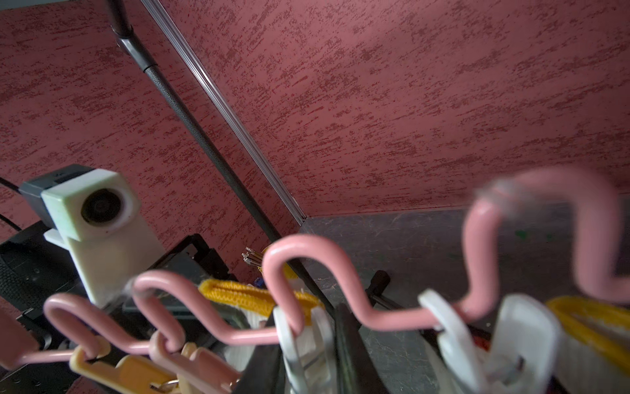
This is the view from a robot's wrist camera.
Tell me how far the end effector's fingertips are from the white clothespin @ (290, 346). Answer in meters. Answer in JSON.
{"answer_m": 0.027}
